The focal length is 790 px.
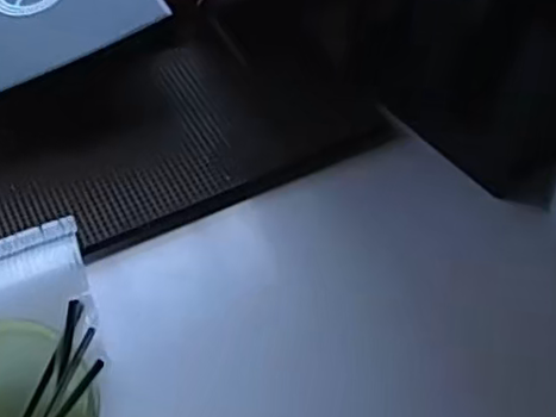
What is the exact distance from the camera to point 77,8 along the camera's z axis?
0.815 m

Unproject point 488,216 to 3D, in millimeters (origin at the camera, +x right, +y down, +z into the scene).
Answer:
(185, 6, 758)

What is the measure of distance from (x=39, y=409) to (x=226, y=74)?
45.8 centimetres

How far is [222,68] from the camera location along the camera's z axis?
2.881ft

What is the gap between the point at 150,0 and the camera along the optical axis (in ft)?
2.619

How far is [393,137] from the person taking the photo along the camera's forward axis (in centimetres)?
81.4

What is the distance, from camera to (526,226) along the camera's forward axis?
2.463 feet

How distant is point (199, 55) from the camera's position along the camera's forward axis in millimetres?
882

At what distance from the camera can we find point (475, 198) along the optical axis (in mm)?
769

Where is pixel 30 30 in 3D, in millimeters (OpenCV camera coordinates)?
(-266, -191, 805)

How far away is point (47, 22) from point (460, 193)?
0.454m

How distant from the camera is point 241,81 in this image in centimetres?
87.4

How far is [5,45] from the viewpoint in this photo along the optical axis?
2.600 ft

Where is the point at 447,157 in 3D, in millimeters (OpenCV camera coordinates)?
(157, -50, 794)
